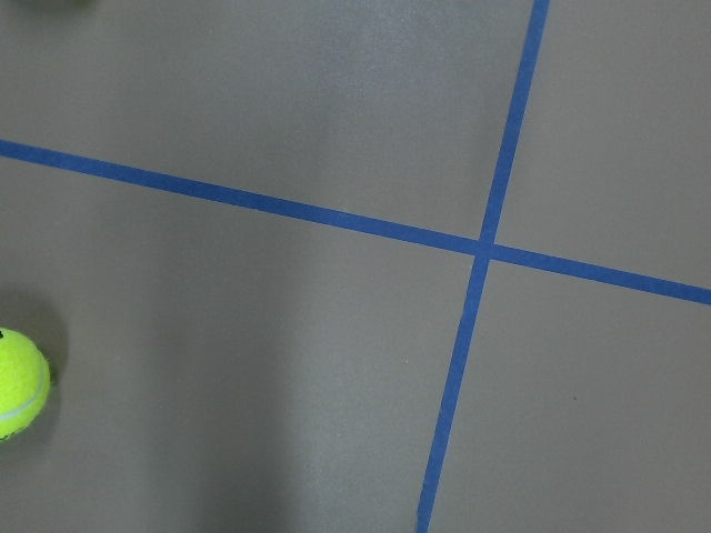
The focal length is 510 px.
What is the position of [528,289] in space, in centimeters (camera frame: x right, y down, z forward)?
(11.3, 1.6, 33.7)

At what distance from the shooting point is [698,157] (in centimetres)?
33.5

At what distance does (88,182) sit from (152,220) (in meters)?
0.046

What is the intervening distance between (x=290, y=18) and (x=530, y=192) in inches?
7.41

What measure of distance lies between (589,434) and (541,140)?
7.86 inches

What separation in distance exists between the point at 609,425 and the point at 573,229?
136 millimetres

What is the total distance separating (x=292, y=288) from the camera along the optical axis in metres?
0.332

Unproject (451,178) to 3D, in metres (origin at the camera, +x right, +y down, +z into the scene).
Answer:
(0.062, -0.056, 0.331)

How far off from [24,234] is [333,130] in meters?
0.207

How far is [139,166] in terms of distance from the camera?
0.324 metres

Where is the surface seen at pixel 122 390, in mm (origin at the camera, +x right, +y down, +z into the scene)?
(-151, 82, 333)

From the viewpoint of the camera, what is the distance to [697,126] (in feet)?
1.093

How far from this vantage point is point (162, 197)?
0.325m

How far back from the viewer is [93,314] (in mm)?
329

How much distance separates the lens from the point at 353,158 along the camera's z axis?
1.075 feet

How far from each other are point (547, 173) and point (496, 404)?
15.6 cm

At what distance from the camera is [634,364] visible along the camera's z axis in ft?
1.127

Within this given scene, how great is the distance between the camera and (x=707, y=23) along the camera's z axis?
1.077 feet
